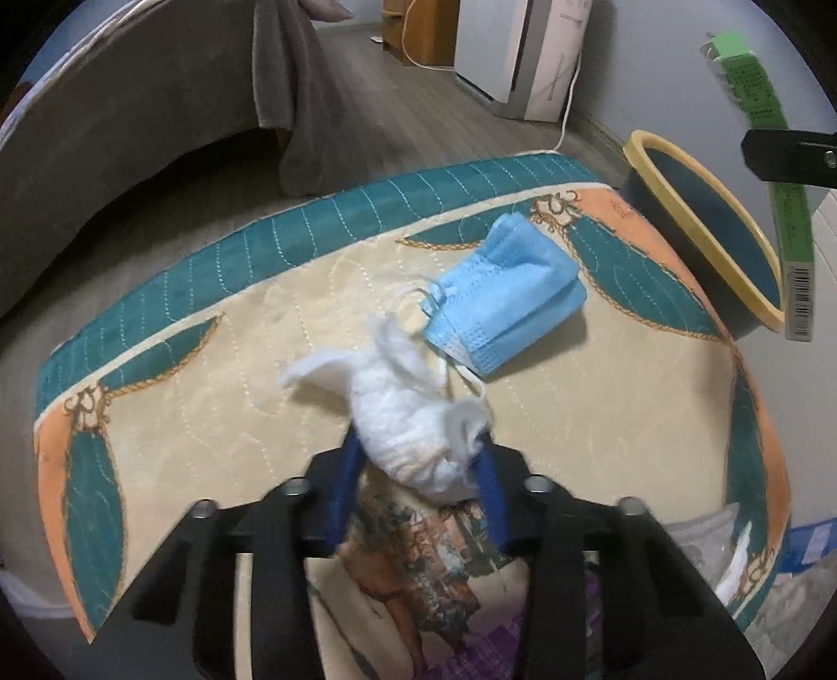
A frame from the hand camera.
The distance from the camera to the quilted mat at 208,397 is 128 mm.
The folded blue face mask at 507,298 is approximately 50 mm in width.
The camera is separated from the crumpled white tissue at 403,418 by 105 mm.
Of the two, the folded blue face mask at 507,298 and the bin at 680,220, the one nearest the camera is the folded blue face mask.
